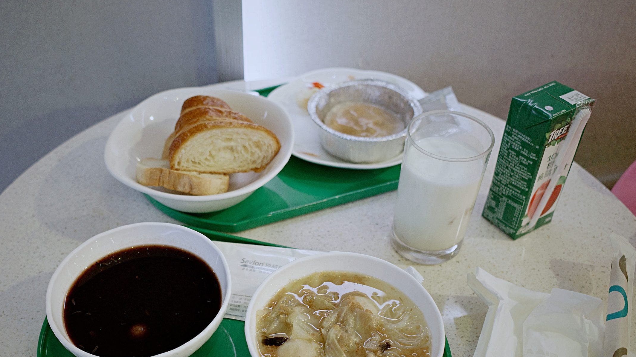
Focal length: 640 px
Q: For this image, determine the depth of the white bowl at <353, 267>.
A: 423 millimetres
